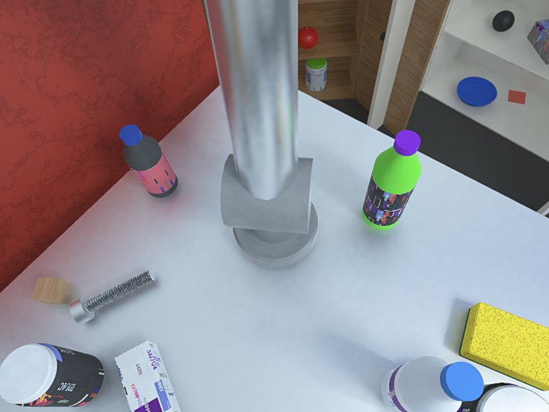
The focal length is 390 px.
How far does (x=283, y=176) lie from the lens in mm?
465

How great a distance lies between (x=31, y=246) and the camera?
0.778m

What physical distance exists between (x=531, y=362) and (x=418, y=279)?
170 millimetres

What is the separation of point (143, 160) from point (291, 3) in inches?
14.52

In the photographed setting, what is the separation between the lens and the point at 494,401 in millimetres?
401

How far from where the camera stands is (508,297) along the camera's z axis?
0.573 meters

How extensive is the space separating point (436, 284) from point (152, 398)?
435 mm

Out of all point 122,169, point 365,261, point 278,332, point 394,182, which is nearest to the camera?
point 394,182

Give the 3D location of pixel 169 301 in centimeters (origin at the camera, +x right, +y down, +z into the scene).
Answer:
(-16.5, 15.0, 60.8)

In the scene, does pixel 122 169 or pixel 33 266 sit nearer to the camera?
pixel 33 266

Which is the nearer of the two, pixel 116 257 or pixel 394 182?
pixel 394 182

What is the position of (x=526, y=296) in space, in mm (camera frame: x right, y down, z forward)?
(370, 134, 571)

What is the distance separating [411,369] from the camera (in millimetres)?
405

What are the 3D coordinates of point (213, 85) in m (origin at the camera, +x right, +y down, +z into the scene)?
(-0.154, -0.301, 0.972)

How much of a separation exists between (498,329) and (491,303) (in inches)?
2.40

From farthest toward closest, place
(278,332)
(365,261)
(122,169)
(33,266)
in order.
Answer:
1. (122,169)
2. (33,266)
3. (365,261)
4. (278,332)

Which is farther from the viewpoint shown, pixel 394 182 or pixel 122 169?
pixel 122 169

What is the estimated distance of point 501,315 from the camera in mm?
525

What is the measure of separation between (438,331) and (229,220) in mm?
340

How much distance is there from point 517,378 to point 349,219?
0.314 meters

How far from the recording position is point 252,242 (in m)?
0.607

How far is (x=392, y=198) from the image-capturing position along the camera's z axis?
54.4 centimetres

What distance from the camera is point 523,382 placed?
1.703 ft
